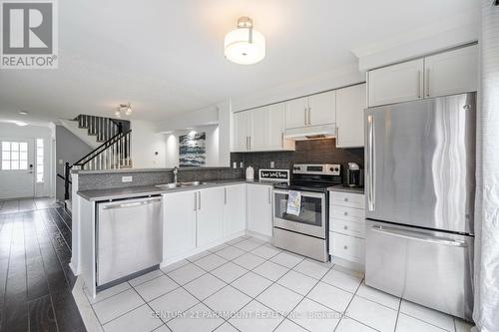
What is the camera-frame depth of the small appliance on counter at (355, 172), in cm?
266.6
